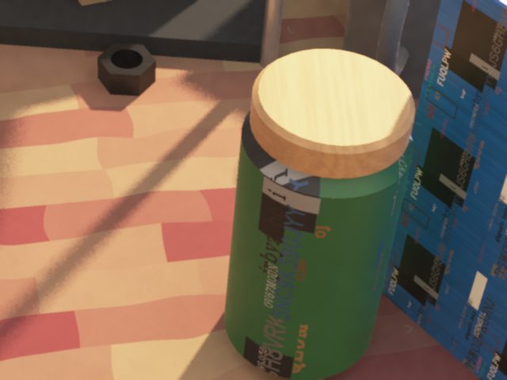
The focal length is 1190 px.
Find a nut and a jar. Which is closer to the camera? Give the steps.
Nut: pixel (126, 69), depth ≈ 59.6 cm
Jar: pixel (316, 210), depth ≈ 40.9 cm
Comparison: 40.9 < 59.6
Closer: jar
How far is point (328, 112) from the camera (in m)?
0.41
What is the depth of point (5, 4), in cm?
63.1
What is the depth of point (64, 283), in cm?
50.8
